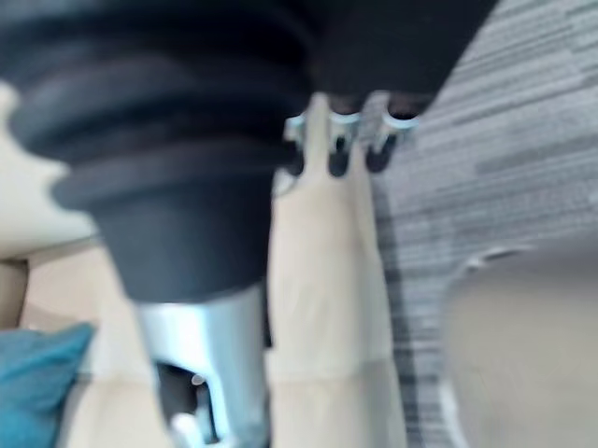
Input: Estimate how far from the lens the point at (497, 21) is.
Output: About 61.6 centimeters from the camera.
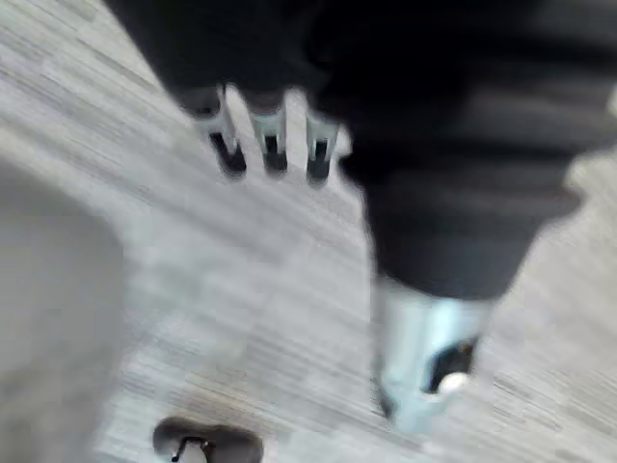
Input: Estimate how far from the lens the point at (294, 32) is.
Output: About 5.6 centimeters from the camera.
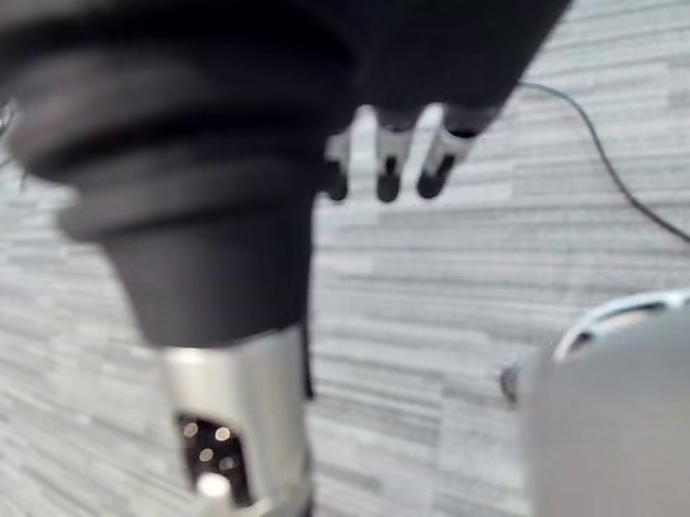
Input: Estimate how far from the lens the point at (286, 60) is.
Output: About 4.5 centimeters from the camera.
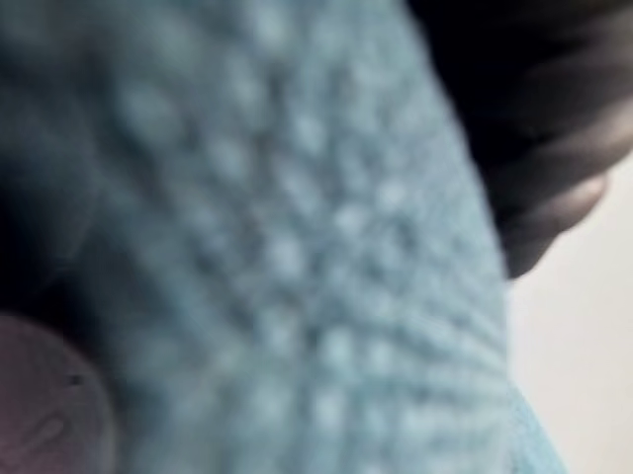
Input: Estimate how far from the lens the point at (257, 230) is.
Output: About 3.4 centimeters from the camera.
